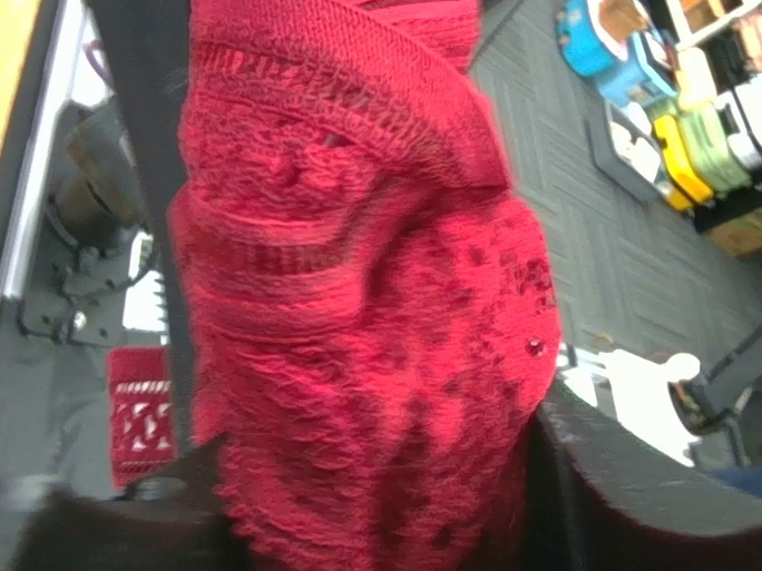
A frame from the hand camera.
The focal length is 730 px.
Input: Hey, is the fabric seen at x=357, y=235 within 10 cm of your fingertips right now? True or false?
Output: True
